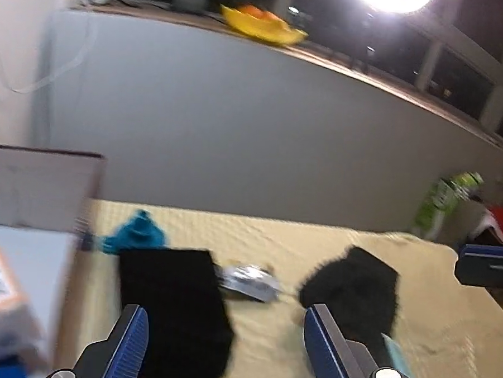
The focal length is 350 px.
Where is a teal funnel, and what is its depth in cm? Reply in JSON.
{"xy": [137, 234], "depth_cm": 34.2}
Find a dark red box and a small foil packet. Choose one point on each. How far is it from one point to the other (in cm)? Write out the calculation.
Dark red box: pixel (23, 155), depth ~ 28.3 cm
Small foil packet: pixel (249, 281), depth ~ 33.7 cm
Gap in the image plane ~ 24.6 cm
Depth gap = 33.7 - 28.3 = 5.4 cm
Distance = sqrt(gap in the image plane**2 + depth gap**2) = sqrt(24.6**2 + 5.4**2) = 25.2 cm
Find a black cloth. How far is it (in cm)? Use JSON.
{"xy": [173, 315], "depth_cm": 28.5}
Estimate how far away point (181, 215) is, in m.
0.432
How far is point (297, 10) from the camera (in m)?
1.229
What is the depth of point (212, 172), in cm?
80.3
